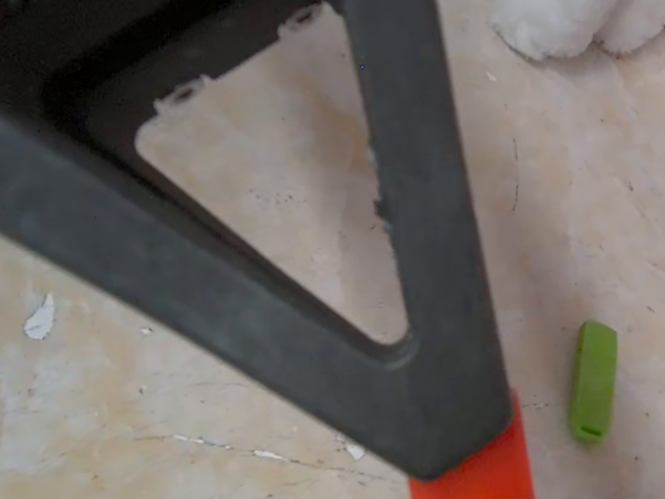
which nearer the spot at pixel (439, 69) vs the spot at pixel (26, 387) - The spot at pixel (439, 69).
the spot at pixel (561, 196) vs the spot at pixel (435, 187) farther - The spot at pixel (561, 196).
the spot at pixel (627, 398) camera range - 293 millimetres.
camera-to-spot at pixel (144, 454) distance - 257 millimetres.
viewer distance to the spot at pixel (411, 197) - 76 millimetres.
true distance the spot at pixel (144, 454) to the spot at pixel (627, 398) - 210 millimetres.
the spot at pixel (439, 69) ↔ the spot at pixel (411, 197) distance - 13 millimetres.
